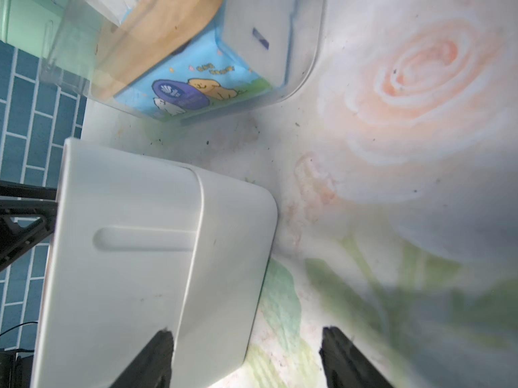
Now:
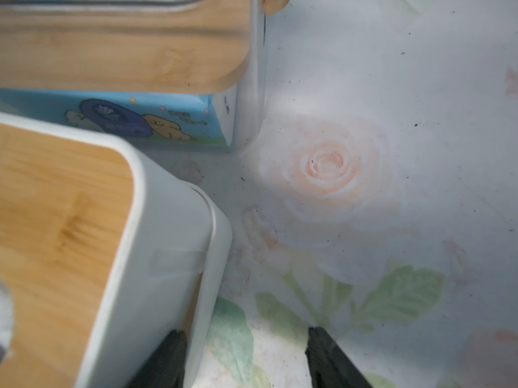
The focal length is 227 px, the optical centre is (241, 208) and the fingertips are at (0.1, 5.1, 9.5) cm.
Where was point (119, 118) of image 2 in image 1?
[179, 92]
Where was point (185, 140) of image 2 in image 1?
[235, 96]
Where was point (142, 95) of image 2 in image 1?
[170, 61]
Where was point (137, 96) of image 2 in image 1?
[171, 63]
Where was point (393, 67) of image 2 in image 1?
out of view
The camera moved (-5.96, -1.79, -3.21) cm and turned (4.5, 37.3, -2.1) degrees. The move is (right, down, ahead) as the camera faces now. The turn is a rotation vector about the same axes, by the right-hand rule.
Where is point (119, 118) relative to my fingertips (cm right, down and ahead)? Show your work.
Same point in image 1: (179, 92)
Lens distortion: small
With the camera's turn undone = (179, 92) rotated by (-4.5, -37.3, 2.1) degrees = (-36, 51)
Disparity in x = -36 - 119 = -155 px
Pixels from centre = -36 - 241 = -277 px
Depth = (focal length * move right - pixels from centre * move ahead) / disparity = (227 * (-5.96) - (-277) * (-3.21)) / (-155) = (-1352.92 - 889.17) / (-155) = -2242.09 / (-155) = 14.5 cm
Right of the camera ~ -7.8 cm
Down from the camera ~ -5.4 cm
Offset = (right, down, depth) - fingertips = (-7.8, -5.4, 14.5) - (0.1, 5.1, 9.5) = (-7.9, -10.5, 5.0) cm
Between the fingers? no
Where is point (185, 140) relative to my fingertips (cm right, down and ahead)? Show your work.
Same point in image 1: (235, 96)
Lens distortion: small
With the camera's turn undone = (235, 96) rotated by (-4.5, -37.3, 2.1) degrees = (68, 88)
Disparity in x = 68 - 185 = -117 px
Pixels from centre = 68 - 241 = -173 px
Depth = (focal length * move right - pixels from centre * move ahead) / disparity = (227 * (-5.96) - (-173) * (-3.21)) / (-117) = (-1352.92 - 555.33) / (-117) = -1908.25 / (-117) = 16.3 cm
Right of the camera ~ -4.0 cm
Down from the camera ~ -4.5 cm
Offset = (right, down, depth) - fingertips = (-4.0, -4.5, 16.3) - (0.1, 5.1, 9.5) = (-4.1, -9.6, 6.8) cm
Between the fingers? no
